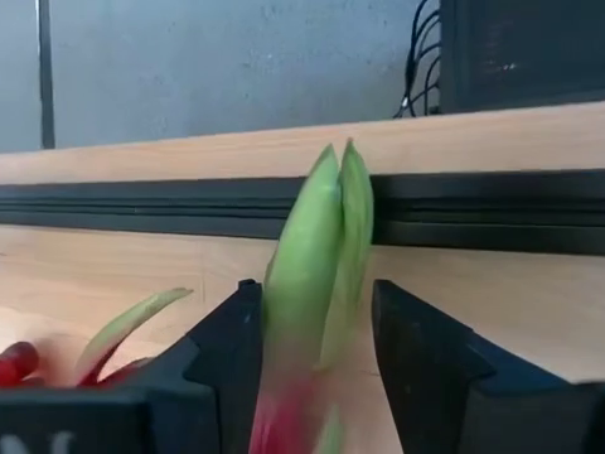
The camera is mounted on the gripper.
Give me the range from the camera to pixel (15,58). About 155.8 centimeters
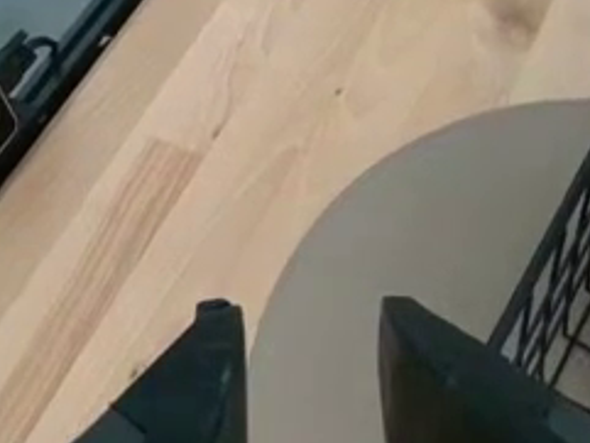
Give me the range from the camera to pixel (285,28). About 49.5 centimeters
